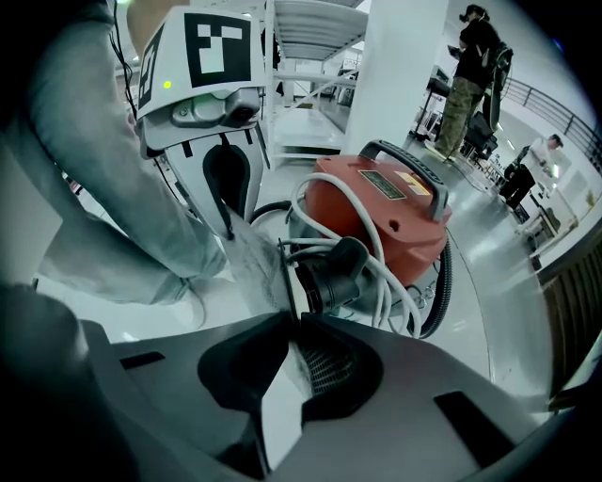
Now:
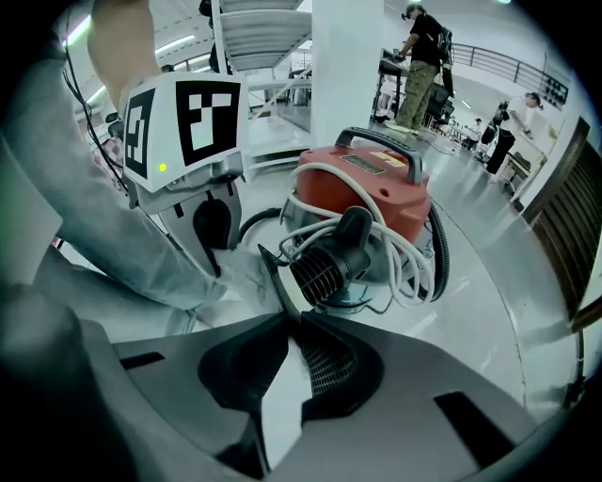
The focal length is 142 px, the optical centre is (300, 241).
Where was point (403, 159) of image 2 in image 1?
[428, 188]
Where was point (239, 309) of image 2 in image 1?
[231, 290]
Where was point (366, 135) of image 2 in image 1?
[393, 152]
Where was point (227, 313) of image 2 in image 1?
[219, 290]
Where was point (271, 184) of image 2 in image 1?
[294, 177]
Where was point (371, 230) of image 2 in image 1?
[366, 263]
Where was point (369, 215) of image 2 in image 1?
[364, 250]
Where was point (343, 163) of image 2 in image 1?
[359, 179]
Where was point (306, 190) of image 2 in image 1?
[314, 199]
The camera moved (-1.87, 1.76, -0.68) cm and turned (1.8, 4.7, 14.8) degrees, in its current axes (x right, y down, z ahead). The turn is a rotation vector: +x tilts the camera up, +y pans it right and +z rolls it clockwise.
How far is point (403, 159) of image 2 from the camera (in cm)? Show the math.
Same point in image 1: (428, 188)
Lens distortion: too large to triangulate
Depth by eye ≈ 21.8 cm
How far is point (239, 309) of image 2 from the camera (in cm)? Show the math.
Same point in image 1: (231, 290)
Lens distortion: too large to triangulate
Depth by eye ≈ 46.9 cm
